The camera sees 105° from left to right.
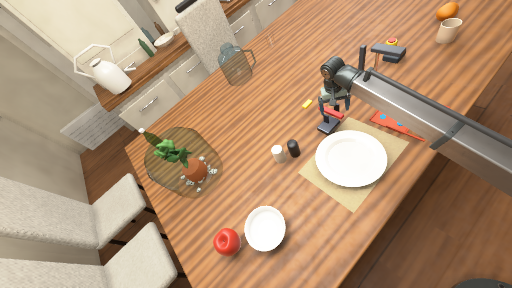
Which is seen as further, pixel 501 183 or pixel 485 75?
pixel 485 75

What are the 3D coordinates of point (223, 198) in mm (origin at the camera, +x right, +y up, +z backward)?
(-171, -286, -1042)

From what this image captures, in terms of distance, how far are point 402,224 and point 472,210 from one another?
42.2 centimetres

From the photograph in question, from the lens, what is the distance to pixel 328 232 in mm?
795

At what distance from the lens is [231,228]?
93.8cm

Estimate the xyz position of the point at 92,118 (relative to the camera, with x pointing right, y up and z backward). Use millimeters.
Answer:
(-2263, 353, -2744)

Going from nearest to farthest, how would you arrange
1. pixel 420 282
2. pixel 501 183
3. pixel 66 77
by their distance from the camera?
pixel 501 183
pixel 420 282
pixel 66 77

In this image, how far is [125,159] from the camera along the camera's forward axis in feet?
9.361

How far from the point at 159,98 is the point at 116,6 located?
0.917 meters

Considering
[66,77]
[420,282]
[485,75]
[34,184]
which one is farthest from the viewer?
[66,77]

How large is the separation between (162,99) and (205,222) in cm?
183.5

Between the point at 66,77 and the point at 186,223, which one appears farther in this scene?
the point at 66,77

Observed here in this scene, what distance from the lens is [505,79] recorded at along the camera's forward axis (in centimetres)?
167.9

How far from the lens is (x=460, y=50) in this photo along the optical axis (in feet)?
3.459

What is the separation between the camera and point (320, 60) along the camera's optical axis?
139.0 centimetres

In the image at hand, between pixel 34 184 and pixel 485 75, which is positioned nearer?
pixel 485 75

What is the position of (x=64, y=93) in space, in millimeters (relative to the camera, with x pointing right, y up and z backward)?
(-2764, 729, -2863)

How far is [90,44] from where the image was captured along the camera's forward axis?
1921 mm

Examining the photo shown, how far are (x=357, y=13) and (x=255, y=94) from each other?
1.045 meters

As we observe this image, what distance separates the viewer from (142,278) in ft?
4.152

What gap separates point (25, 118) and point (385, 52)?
164.44 inches

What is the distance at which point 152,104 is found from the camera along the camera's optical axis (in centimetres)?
229.6

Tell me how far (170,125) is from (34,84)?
2.586 m
